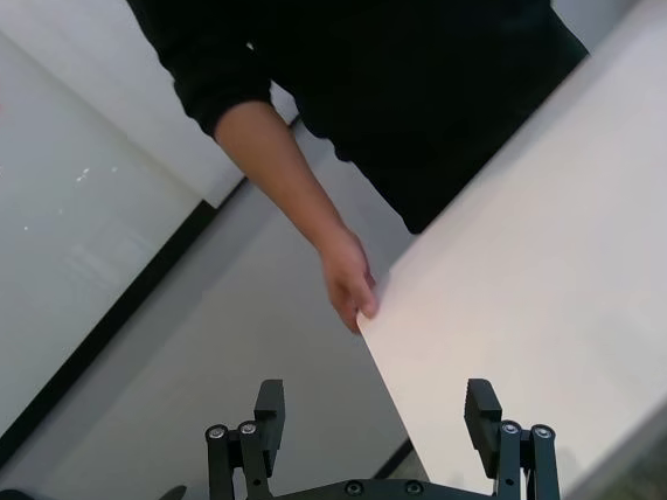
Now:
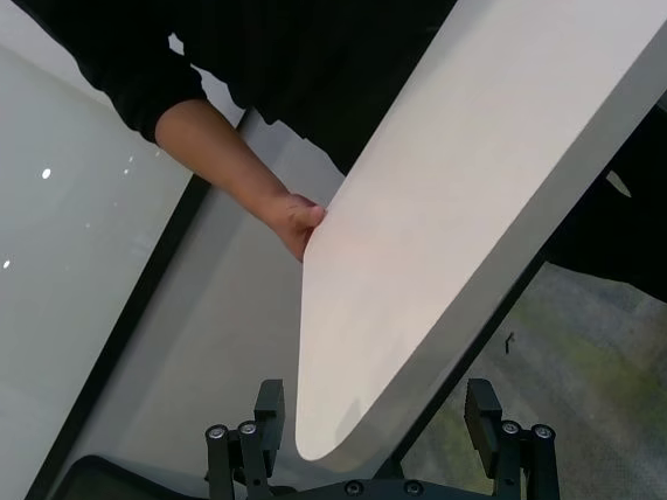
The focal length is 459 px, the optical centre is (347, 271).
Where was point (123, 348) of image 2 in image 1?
[80, 375]
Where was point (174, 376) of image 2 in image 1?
[129, 412]
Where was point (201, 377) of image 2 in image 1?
[158, 416]
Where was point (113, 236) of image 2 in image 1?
[98, 258]
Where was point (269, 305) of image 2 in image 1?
[243, 350]
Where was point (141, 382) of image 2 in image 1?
[92, 414]
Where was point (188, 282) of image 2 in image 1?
[166, 315]
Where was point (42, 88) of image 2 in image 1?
[61, 101]
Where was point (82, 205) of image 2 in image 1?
[73, 221]
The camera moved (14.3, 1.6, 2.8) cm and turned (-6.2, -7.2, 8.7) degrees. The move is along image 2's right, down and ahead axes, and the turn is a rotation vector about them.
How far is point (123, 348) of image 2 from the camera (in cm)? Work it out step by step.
Match in image 1: (80, 375)
Lens distortion: small
Corrected for the turn = (80, 375) rotated by (6.2, 7.2, -8.7) degrees = (170, 351)
Shift in x = 170 - 123 = 47 px
Pixels from centre = 170 - 347 = -177 px
Depth = (focal length * move right - pixels from centre * move ahead) / shift = (459 * 14.3 - (-177) * 2.8) / 47 = (6563.7 - (-495.6)) / 47 = 7059.3 / 47 = 150.2 cm
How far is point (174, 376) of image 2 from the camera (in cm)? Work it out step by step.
Match in image 1: (129, 412)
Lens distortion: small
Corrected for the turn = (129, 412) rotated by (6.2, 7.2, -8.7) degrees = (219, 379)
Shift in x = 219 - 174 = 45 px
Pixels from centre = 219 - 347 = -128 px
Depth = (focal length * move right - pixels from centre * move ahead) / shift = (459 * 14.3 - (-128) * 2.8) / 45 = (6563.7 - (-358.4)) / 45 = 6922.1 / 45 = 153.8 cm
